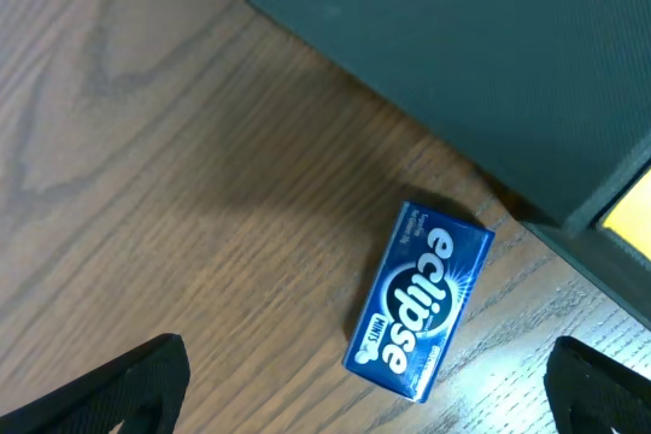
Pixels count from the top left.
[INFO] the blue gum pack at (417, 316) distance from fingertips: 6.9cm
